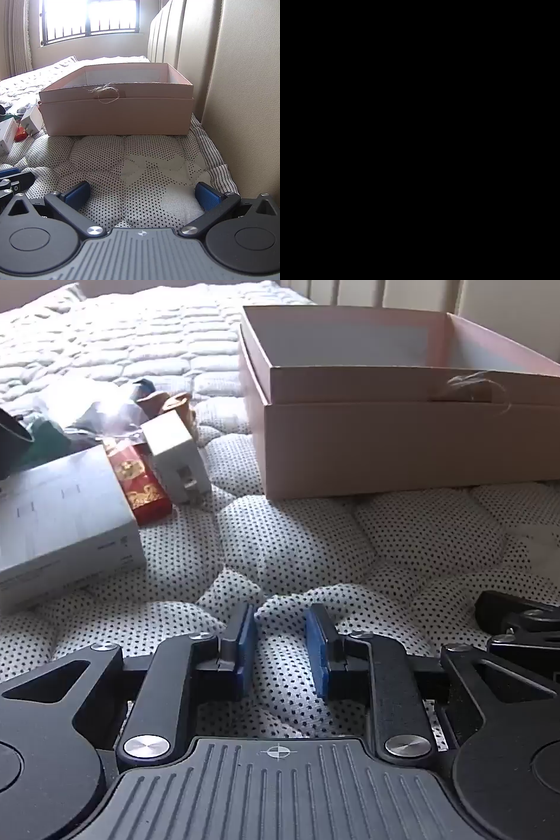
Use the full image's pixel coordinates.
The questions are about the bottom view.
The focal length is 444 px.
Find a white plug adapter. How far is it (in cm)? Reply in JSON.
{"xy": [175, 456], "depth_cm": 21.4}
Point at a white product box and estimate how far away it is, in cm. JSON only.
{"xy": [62, 523], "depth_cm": 17.2}
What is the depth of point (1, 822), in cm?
3.9
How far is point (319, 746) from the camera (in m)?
0.062
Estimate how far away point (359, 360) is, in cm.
38.5
